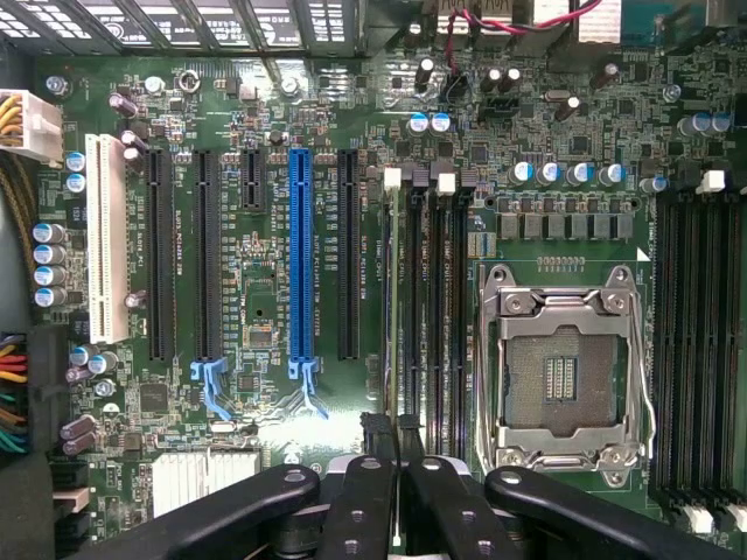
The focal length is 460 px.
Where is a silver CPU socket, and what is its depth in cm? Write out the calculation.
Pixel: (560, 372)
Edges: (564, 469), (567, 287)
Size in pixels = √((567 - 564)² + (469 - 287)²) = 182 px
True size ≈ 8.2 cm
Depth = focal length × true size / size in pixels = 460 × 8.2 / 182 = 20.7 cm
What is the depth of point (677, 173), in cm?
20.1
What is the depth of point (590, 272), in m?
0.207
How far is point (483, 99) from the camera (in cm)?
19.6
